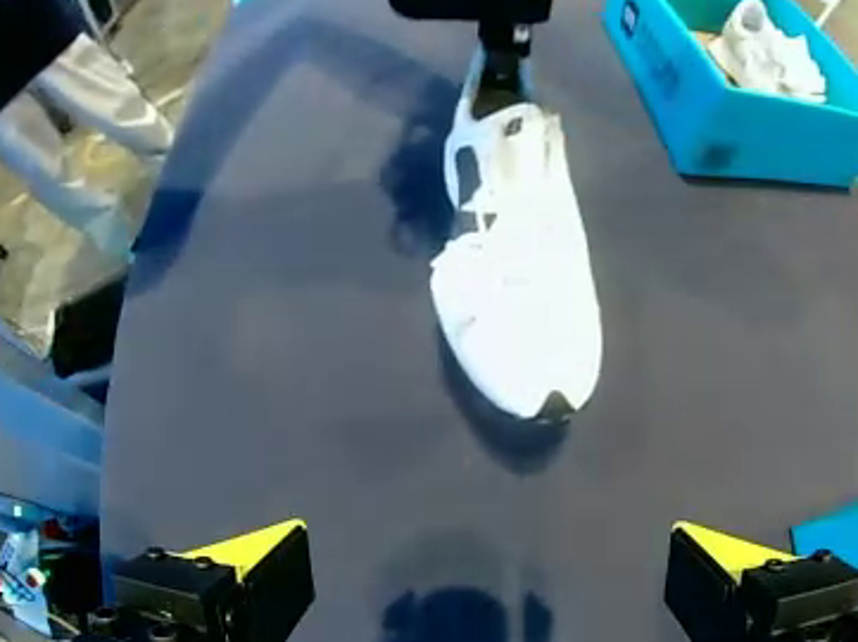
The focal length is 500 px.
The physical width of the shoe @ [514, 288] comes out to 4.0 inches.
